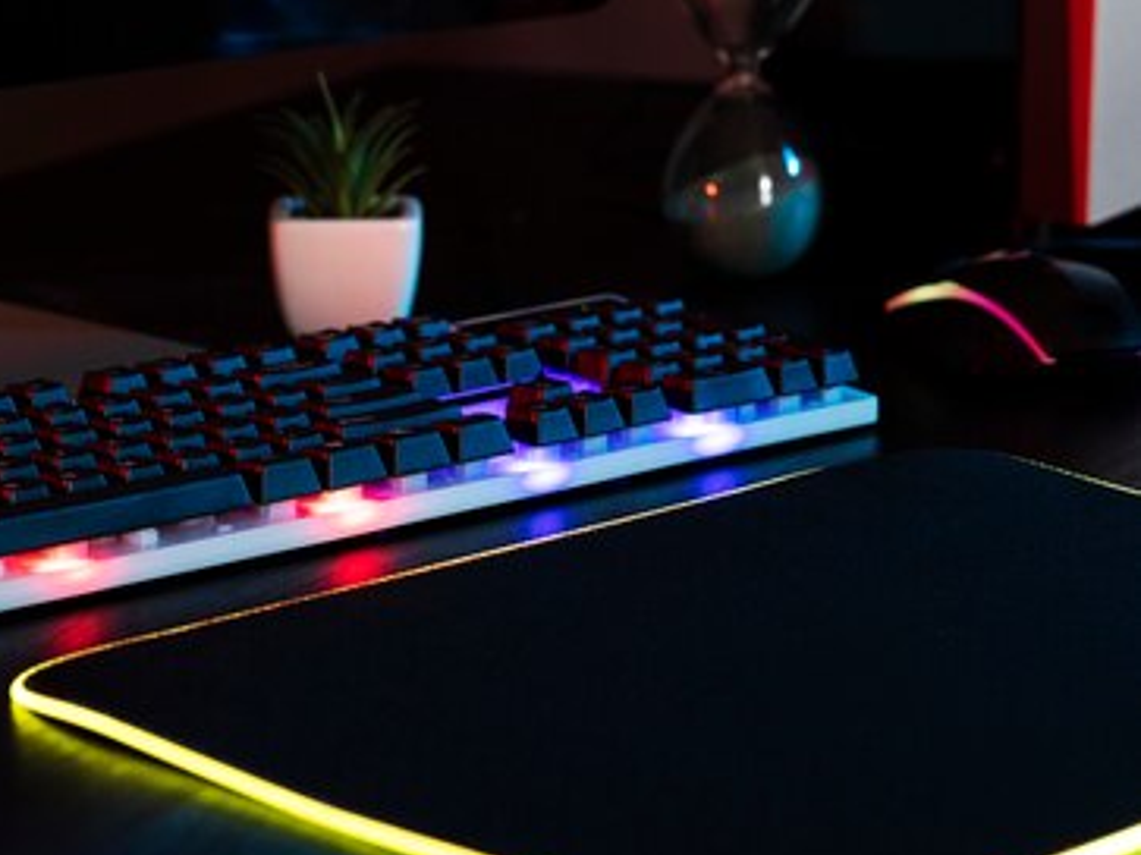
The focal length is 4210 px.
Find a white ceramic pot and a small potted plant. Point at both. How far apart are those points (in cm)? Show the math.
White ceramic pot: at (344, 265), depth ≈ 145.2 cm
Small potted plant: at (344, 212), depth ≈ 147.3 cm
Difference across the image ≈ 1.8 cm
Depth difference = 147.3 - 145.2 = 2.1 cm
Distance = √(difference across the image² + depth difference²) = √(1.8² + 2.1²) = 2.8 cm
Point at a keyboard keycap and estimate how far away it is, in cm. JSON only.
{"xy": [61, 520], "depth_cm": 117.0}
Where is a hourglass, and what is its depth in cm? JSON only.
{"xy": [743, 20], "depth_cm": 161.8}
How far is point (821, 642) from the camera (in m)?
1.124
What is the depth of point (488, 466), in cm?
124.6
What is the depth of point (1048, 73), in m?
1.643
